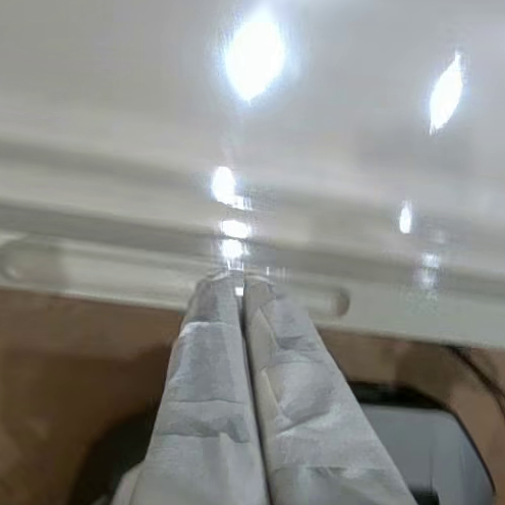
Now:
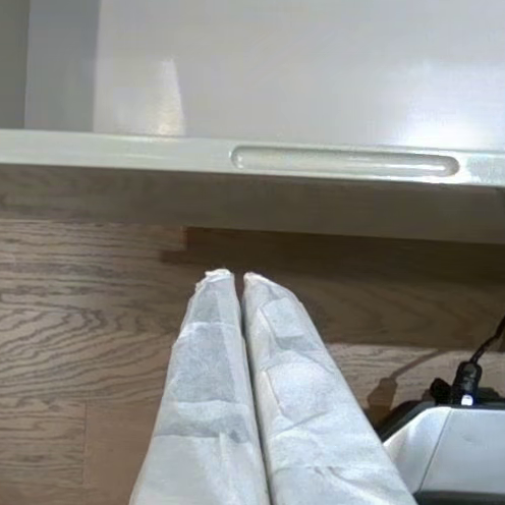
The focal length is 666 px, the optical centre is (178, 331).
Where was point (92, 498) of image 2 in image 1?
out of view
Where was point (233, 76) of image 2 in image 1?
out of view
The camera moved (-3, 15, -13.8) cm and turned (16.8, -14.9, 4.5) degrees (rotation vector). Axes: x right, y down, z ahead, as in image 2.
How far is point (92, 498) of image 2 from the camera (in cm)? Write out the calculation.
Same point in image 1: out of view, so can't triangulate
Depth ≈ 96.3 cm
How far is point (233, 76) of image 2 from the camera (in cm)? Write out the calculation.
Same point in image 1: out of view, so can't triangulate
Depth ≈ 57.1 cm
